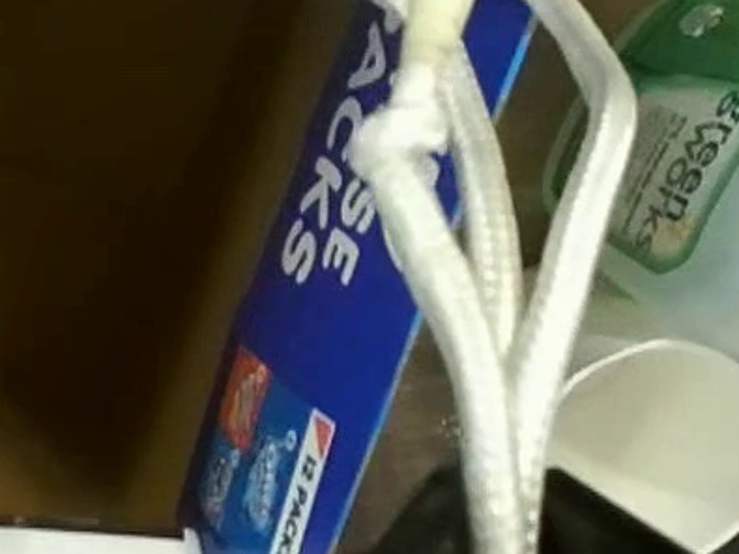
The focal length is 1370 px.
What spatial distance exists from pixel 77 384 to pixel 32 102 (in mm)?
107

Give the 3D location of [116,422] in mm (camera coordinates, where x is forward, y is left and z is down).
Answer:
(485, 91, 52)

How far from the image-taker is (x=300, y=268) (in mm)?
336

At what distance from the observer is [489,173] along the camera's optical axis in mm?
168

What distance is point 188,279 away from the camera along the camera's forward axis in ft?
1.58

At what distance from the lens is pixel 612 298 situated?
18.56 inches

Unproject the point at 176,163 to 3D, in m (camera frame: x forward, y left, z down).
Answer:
(0.493, 0.070, -0.041)

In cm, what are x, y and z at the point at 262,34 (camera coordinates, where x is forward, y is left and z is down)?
(47.6, 3.7, -8.3)

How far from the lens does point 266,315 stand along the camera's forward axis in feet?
1.13

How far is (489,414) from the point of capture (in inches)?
6.06

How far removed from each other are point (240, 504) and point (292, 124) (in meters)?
0.13

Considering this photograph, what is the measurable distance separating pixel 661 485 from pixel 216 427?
0.20 metres

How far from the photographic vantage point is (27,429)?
0.49 metres

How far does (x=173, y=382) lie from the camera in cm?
45.5

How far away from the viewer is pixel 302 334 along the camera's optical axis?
32.6cm

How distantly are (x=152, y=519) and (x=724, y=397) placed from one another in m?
0.20
